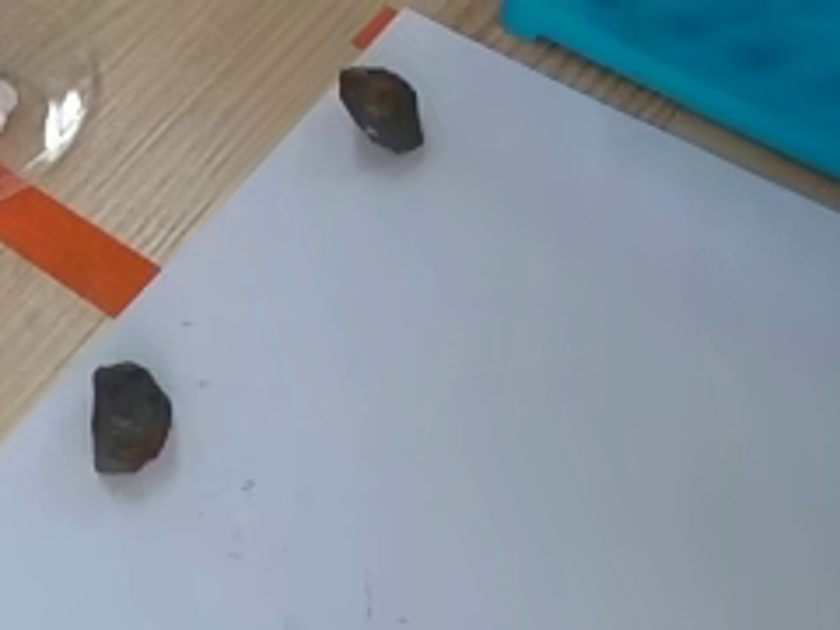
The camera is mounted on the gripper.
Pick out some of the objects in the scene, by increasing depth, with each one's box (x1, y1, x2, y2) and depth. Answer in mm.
- dark brown rock: [91, 364, 172, 476], 335 mm
- dark brown rock: [340, 66, 424, 154], 383 mm

